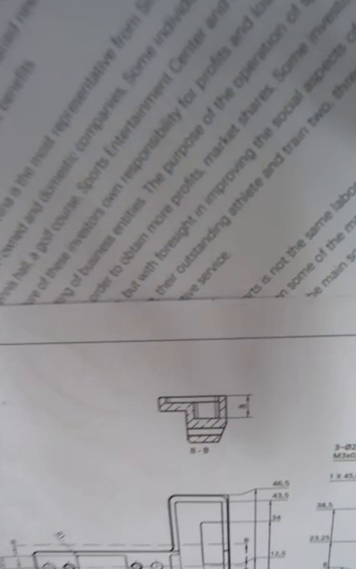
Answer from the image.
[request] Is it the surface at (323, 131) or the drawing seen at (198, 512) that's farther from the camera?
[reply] drawing seen at (198, 512)
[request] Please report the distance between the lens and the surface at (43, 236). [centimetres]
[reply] 12.6
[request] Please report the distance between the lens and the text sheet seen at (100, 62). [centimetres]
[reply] 11.8
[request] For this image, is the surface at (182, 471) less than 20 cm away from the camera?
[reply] Yes
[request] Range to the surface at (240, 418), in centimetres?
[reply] 13.1
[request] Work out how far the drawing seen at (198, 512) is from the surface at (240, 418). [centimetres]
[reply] 4.1
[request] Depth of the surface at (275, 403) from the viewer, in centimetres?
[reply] 12.9
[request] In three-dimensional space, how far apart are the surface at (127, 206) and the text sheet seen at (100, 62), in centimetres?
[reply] 3.3
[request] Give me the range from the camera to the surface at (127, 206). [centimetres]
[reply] 12.3
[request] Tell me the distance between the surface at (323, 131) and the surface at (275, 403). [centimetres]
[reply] 7.8
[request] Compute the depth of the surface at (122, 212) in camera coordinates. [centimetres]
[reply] 12.3
